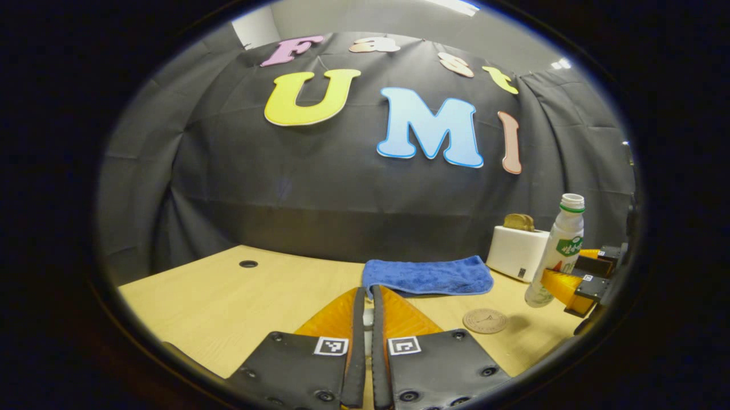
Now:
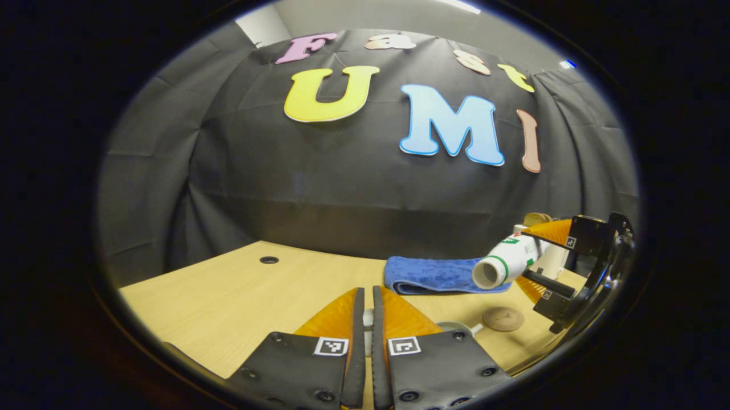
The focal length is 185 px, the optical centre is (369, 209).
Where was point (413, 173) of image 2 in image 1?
[390, 177]
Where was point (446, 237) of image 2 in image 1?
[424, 240]
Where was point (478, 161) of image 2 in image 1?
[456, 163]
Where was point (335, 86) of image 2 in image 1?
[315, 89]
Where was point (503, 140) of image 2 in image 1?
[482, 142]
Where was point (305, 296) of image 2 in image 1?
[283, 299]
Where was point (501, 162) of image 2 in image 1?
[479, 163]
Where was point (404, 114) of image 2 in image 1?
[382, 117]
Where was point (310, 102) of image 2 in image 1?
[290, 106]
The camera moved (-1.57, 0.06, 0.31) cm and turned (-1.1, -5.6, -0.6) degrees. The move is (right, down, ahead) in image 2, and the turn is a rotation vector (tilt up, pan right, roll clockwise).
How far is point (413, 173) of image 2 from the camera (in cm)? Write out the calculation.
Same point in image 1: (390, 177)
Lens distortion: small
With the camera's turn undone = (390, 177) rotated by (1.1, 5.6, 0.6) degrees = (409, 173)
Shift in x = 409 - 413 = -4 px, too small to triangulate
Depth by eye ≈ 56.0 cm
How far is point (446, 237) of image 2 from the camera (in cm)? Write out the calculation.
Same point in image 1: (424, 240)
Lens distortion: small
With the camera's turn undone = (424, 240) rotated by (1.1, 5.6, 0.6) degrees = (444, 238)
Shift in x = 444 - 446 = -2 px, too small to triangulate
Depth by eye ≈ 57.4 cm
